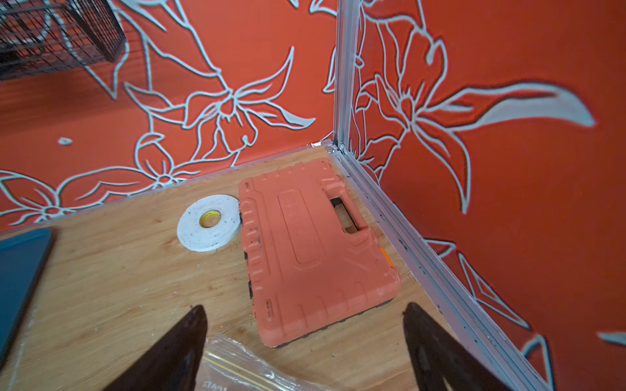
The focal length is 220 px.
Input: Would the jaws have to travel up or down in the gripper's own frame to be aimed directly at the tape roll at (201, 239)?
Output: Down.
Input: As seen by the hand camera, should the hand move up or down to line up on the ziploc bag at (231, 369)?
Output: Down.
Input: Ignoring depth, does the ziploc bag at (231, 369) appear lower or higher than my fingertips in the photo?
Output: Lower.
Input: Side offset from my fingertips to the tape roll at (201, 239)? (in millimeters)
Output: 194 millimetres left.
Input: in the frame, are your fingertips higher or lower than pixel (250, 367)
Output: Higher.
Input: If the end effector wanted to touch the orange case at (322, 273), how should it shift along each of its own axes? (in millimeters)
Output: 20 millimetres right, then 134 millimetres down, then 152 millimetres forward.
